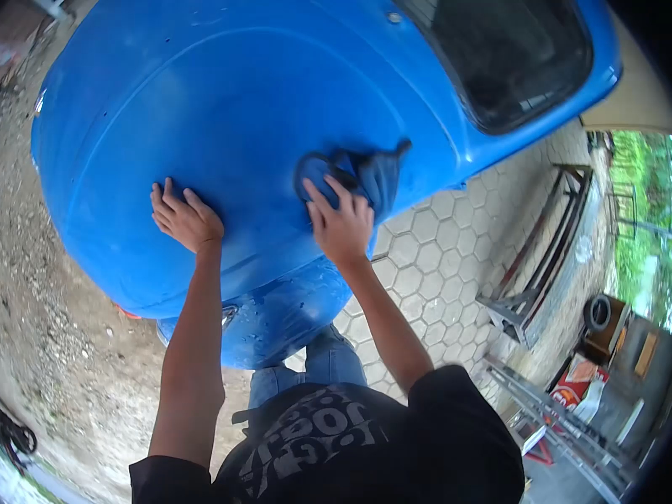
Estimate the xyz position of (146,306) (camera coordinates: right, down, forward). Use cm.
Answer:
(-48.3, 13.7, 52.2)

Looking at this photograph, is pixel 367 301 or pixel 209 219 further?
pixel 367 301

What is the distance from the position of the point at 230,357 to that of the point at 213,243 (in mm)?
448

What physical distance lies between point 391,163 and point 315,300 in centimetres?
41.0

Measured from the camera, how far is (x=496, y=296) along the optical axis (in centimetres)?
184.0

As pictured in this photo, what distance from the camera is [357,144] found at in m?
0.421

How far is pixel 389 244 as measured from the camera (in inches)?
57.63

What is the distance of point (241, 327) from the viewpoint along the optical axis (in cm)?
63.0

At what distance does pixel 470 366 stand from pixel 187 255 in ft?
7.981

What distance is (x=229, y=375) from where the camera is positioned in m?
1.417

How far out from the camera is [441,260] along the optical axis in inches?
64.23

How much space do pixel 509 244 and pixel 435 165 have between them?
1.862m

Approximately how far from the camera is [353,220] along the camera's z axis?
1.416 feet

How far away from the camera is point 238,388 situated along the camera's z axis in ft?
4.502

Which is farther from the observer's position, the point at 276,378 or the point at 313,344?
the point at 313,344

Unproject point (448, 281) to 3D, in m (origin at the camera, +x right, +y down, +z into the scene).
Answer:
(0.787, 0.200, 1.676)

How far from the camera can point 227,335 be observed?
0.623 meters

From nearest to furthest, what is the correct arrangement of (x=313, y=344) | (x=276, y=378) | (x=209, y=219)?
(x=209, y=219)
(x=276, y=378)
(x=313, y=344)

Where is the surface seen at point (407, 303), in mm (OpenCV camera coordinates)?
(471, 326, 1611)

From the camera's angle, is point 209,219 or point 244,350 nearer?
point 209,219

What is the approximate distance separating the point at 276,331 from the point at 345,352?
219mm

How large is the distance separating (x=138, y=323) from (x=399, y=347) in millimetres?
1581

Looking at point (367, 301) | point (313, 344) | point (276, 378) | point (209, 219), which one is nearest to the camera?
point (209, 219)
